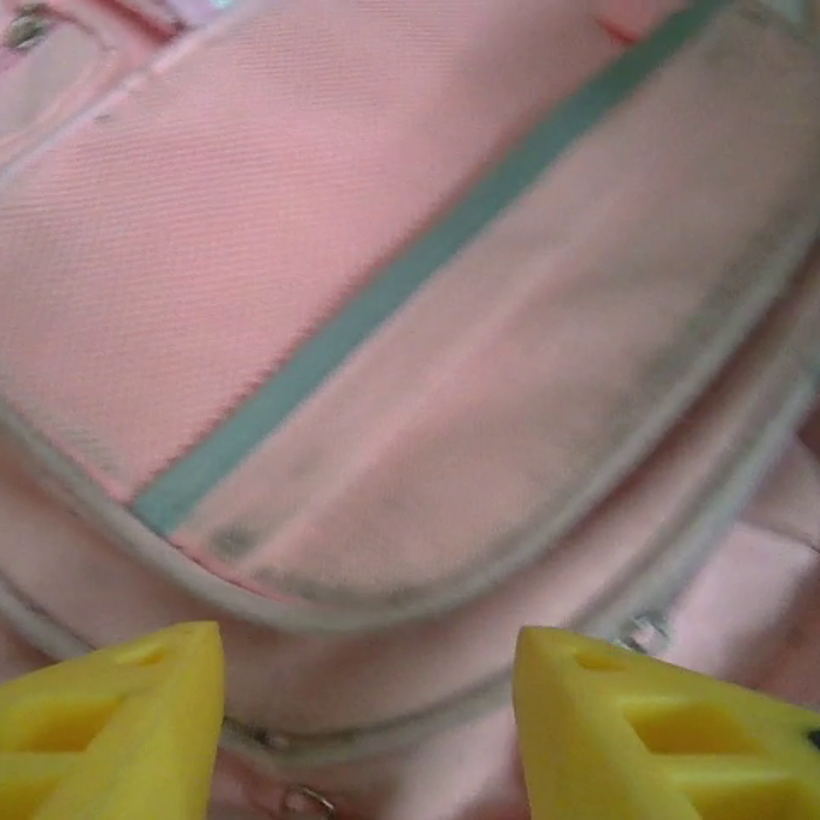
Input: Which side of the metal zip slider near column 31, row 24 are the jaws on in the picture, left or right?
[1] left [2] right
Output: [2]
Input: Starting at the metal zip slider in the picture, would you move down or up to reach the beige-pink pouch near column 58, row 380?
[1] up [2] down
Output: [2]
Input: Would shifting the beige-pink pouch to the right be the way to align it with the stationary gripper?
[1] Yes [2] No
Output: [1]
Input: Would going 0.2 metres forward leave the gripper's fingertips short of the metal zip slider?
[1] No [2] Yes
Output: [1]
